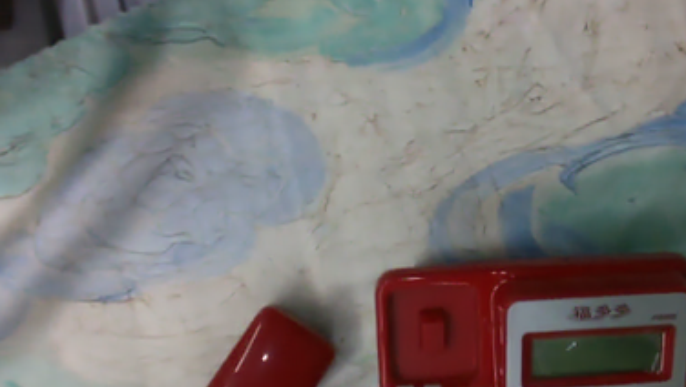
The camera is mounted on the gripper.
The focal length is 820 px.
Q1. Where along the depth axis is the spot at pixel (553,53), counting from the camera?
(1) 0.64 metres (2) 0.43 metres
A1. (2)

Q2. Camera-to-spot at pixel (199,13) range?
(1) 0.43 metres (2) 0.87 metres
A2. (1)

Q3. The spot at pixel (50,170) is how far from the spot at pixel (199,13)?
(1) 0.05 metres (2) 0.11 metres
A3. (2)

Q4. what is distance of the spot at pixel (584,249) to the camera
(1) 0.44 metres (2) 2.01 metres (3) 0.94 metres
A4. (1)

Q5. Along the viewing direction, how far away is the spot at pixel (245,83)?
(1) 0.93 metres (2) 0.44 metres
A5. (2)

